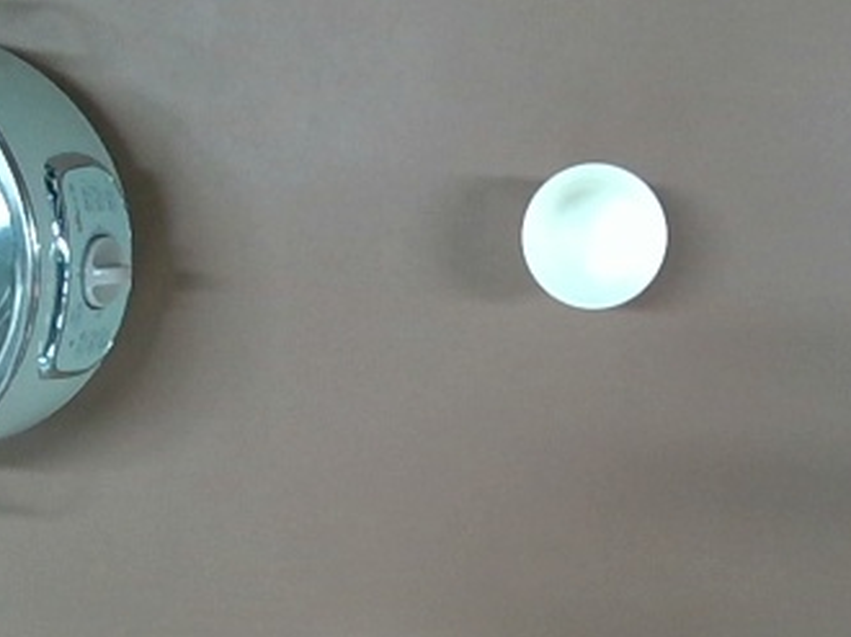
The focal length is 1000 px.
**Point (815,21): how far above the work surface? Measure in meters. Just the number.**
0.000

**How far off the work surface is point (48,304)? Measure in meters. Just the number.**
0.117

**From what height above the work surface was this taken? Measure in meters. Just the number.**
0.620

